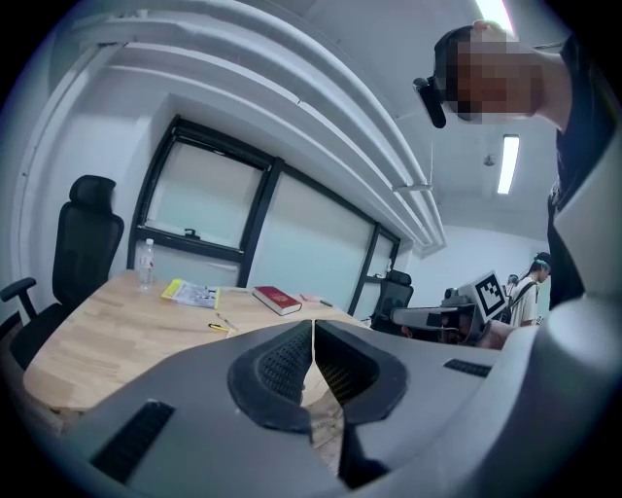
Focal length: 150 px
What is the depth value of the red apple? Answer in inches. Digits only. not found
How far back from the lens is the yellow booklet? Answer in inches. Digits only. 23.5
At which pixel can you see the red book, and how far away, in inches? [277, 301], 31.6 inches
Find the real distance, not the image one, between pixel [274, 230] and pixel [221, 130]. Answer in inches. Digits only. 37.9
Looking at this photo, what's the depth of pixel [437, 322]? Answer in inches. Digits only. 6.4
